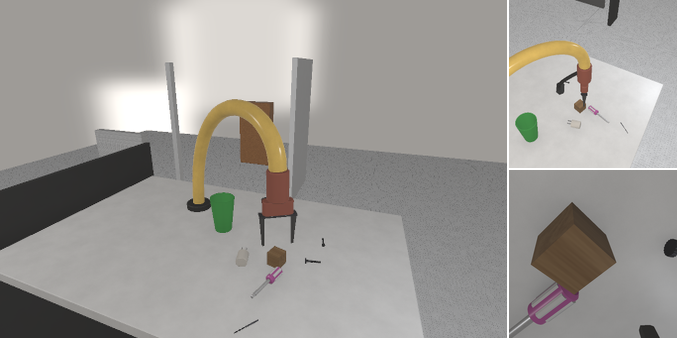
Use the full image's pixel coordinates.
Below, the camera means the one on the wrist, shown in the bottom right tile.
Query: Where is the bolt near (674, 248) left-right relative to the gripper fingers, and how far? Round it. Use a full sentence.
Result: For the fingers to line up with the bolt near (674, 248), the hand should shift 8 centimeters to the right.
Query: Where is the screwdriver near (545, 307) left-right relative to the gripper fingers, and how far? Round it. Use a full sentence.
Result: For the fingers to line up with the screwdriver near (545, 307), the hand should shift 2 centimeters to the left.
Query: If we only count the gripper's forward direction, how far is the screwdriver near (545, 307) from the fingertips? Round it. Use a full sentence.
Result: Projected onto the approach axis, the distance from the fingertips to the screwdriver near (545, 307) comes to 5 centimeters.
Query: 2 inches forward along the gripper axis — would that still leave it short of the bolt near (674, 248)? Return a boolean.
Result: true
